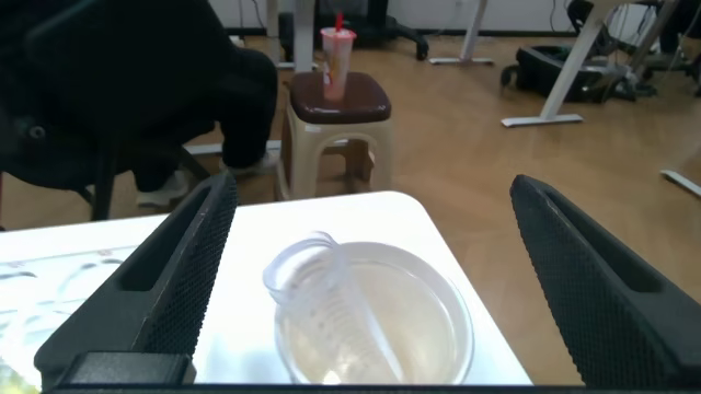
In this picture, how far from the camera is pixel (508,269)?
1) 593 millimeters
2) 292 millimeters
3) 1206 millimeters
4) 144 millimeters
3
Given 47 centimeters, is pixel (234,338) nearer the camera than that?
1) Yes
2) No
1
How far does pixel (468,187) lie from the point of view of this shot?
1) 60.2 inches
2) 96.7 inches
1
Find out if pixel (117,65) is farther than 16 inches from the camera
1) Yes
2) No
1
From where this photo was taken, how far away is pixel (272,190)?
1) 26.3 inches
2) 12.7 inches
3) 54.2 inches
3
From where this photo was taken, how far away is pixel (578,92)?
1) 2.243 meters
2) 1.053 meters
1
